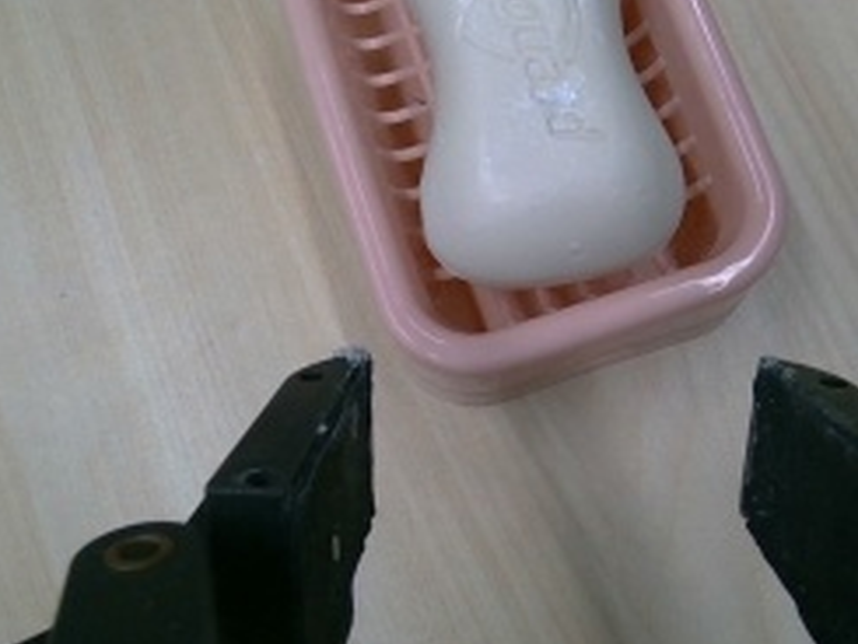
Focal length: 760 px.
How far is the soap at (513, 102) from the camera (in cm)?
14.1
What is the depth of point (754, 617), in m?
0.167
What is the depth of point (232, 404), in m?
0.180
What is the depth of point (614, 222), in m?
0.138
